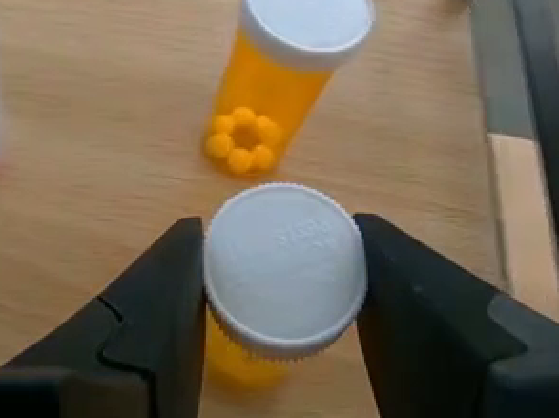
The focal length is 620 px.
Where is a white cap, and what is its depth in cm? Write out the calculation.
Position in the image: (285, 279)
Edges: (285, 184), (285, 357)
Span in pixels = 357 - 184 = 173 px
True span ≈ 2.6 cm
Depth = focal length * true span / span in pixels = 620 * 2.6 / 173 = 9.3 cm
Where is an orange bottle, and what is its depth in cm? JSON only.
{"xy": [308, 2], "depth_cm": 12.2}
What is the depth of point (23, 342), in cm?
13.9
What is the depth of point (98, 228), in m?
0.15
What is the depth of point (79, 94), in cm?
17.6
